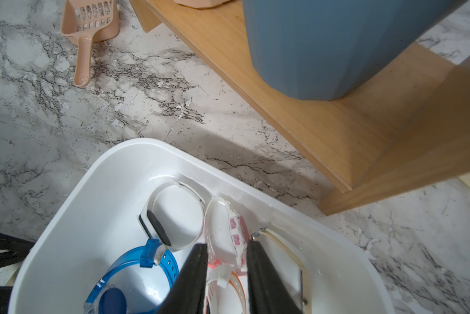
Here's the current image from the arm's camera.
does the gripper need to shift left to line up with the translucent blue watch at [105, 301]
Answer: Yes.
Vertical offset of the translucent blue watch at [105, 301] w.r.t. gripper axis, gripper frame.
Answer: 3.5 inches down.
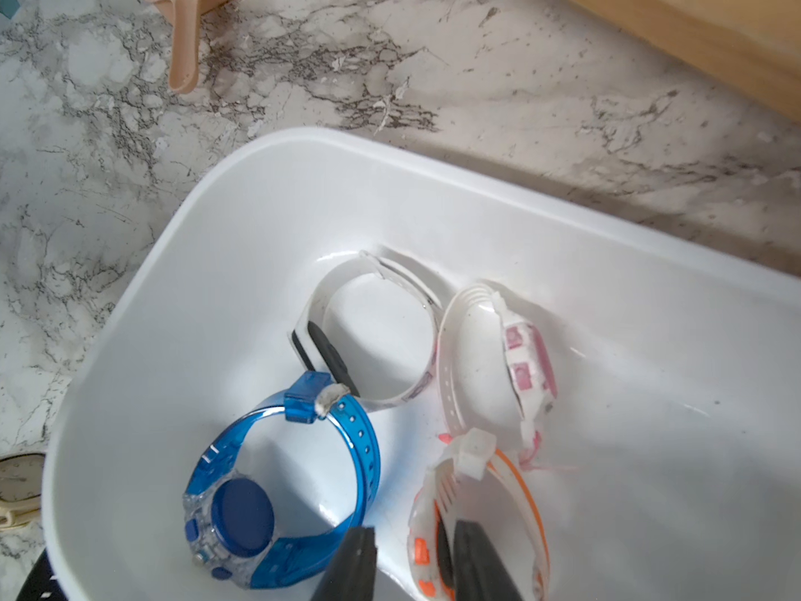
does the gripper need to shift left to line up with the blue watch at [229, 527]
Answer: Yes.
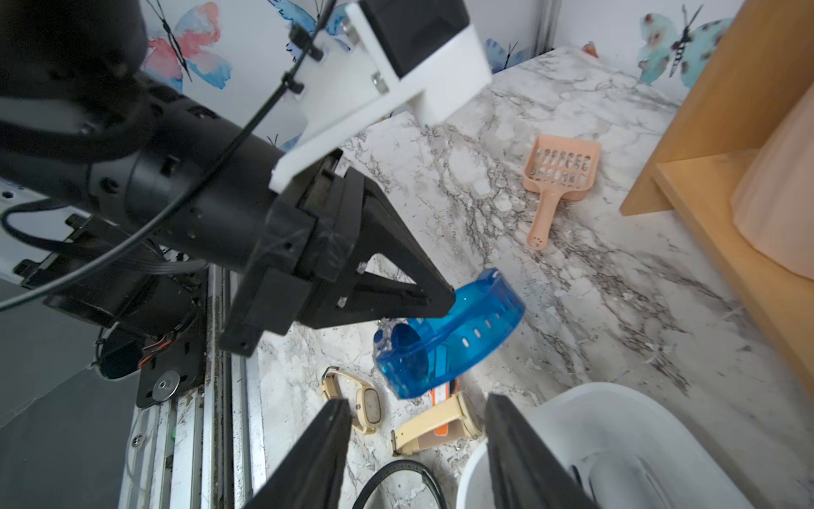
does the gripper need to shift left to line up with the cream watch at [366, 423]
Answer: Yes.
